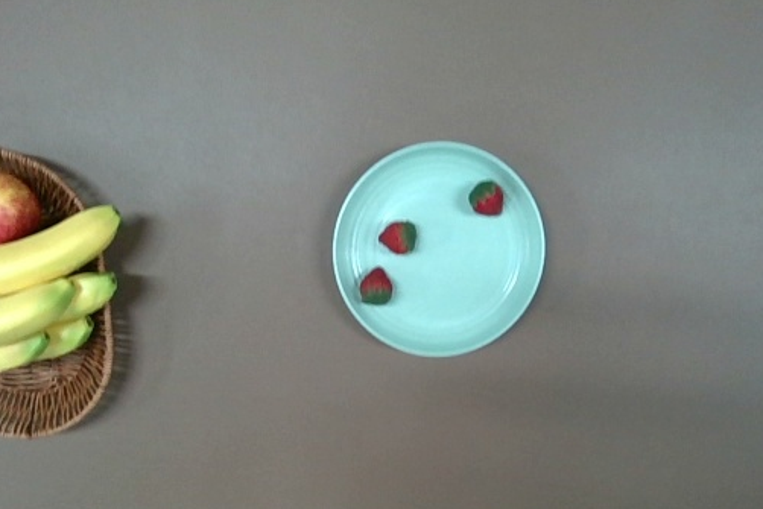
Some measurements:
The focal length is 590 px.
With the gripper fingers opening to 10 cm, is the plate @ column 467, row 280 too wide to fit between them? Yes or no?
Yes.
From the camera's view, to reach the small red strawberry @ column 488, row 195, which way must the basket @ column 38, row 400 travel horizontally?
right
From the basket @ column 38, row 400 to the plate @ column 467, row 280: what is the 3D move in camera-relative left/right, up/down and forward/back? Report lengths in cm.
43.6 to the right / 12.1 up / 2.0 back
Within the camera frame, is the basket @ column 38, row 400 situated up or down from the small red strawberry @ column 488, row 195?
down
